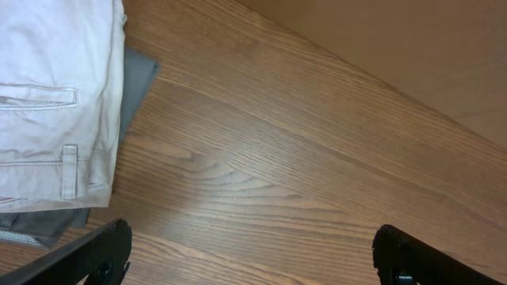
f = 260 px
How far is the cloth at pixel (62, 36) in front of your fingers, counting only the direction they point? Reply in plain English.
Still 8.7 in.
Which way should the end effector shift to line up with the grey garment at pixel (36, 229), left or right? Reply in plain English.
Easy: left.
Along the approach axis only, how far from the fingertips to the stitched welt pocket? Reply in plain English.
It's 7.1 in.
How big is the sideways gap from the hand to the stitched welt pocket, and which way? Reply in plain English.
Estimate: 9.3 in left.
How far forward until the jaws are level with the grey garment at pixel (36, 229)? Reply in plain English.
The grey garment at pixel (36, 229) is 5.4 in ahead.
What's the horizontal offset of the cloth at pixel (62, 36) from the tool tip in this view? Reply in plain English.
8.0 in left or so.
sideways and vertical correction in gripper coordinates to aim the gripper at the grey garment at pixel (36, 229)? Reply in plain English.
In the tool frame, pointing the fingers straight at the grey garment at pixel (36, 229) calls for a shift of 9.4 in left and 5.3 in down.
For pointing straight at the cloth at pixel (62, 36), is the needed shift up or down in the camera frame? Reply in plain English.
Up, in the image.
